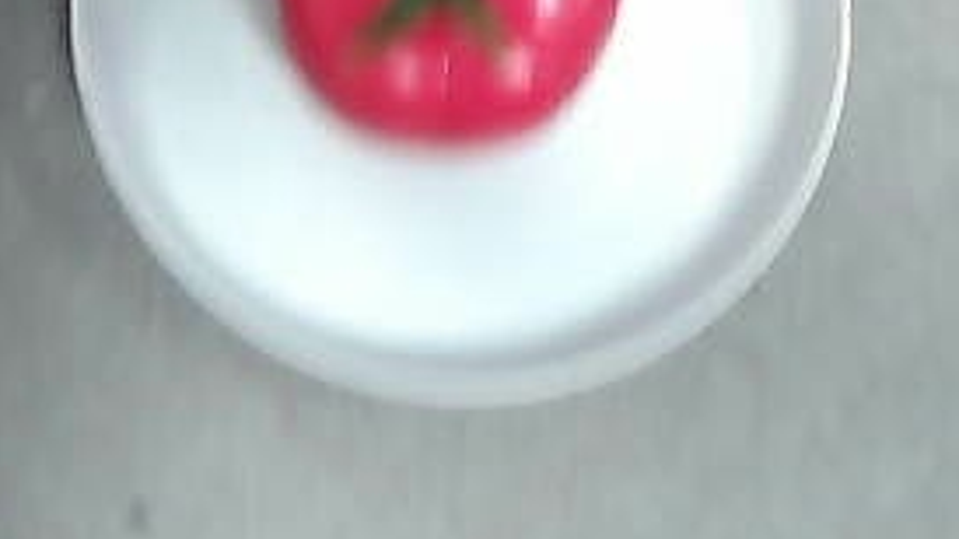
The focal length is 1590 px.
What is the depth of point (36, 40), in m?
0.390
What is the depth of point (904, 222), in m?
0.398
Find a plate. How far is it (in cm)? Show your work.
Position in the image: (505, 271)
Edges: (71, 17), (848, 17)
Apparent span = 848 - 71 = 777 px
True span ≈ 18.8 cm
Depth = focal length * true span / apparent span = 1590 * 18.8 / 777 = 38.5 cm
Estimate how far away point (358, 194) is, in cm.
38.7
